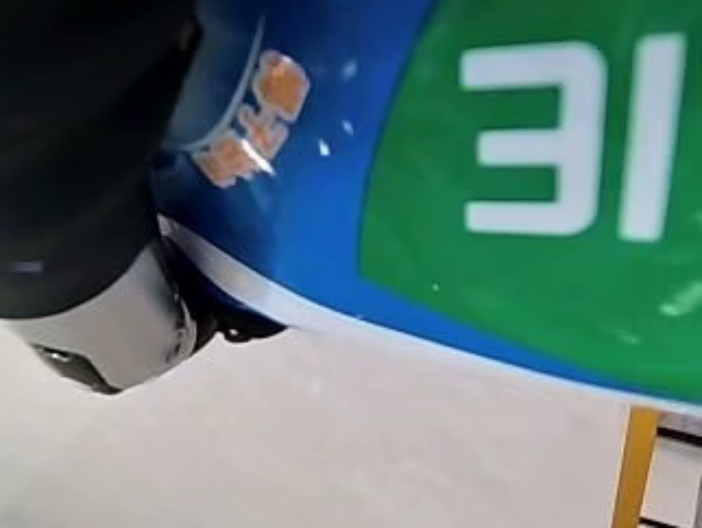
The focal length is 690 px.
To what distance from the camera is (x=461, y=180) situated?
0.336ft

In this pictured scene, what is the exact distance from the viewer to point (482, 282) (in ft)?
0.344

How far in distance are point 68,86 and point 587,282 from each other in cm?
6.9

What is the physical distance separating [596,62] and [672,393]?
0.162 ft

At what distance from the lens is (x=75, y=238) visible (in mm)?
81

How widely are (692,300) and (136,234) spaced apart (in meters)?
0.072

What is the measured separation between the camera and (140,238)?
0.093 m

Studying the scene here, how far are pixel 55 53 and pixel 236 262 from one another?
0.213 ft

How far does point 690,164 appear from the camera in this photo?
88 millimetres

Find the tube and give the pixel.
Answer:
(666, 175)

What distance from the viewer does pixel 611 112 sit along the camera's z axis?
0.100 metres

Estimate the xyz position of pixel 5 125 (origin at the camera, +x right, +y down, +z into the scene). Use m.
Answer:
(-0.034, -0.014, 0.066)

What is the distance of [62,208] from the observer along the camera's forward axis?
0.250 feet

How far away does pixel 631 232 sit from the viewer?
0.092 metres

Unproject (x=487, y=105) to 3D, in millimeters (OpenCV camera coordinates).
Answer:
(19, -23, 103)
